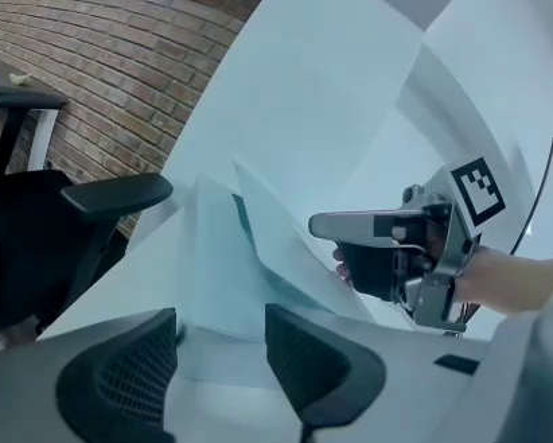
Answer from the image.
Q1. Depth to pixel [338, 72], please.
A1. 16.6 in

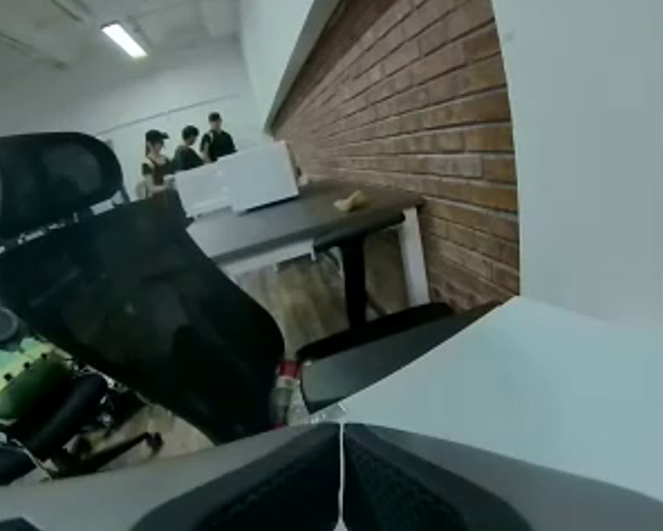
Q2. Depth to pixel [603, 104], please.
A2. 7.4 in

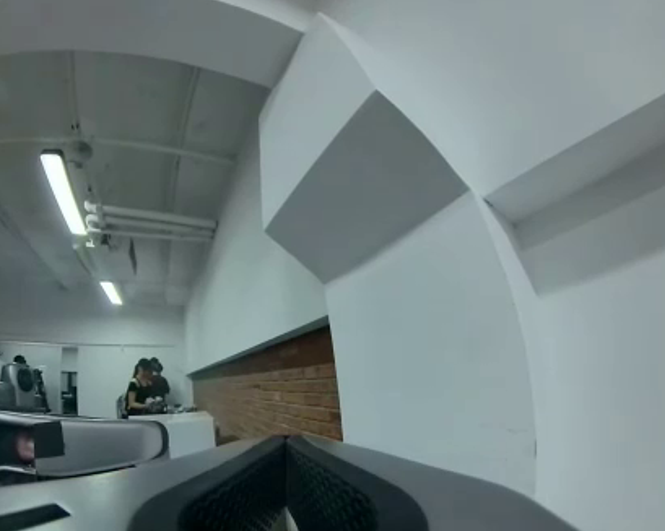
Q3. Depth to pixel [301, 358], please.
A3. 40.7 in

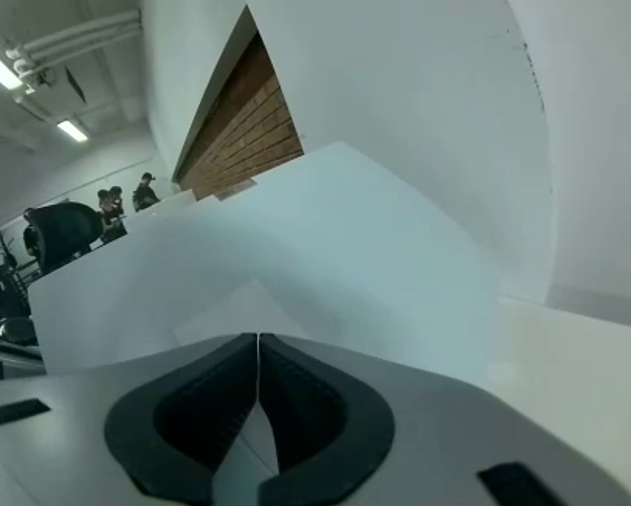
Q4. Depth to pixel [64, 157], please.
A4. 102.0 in

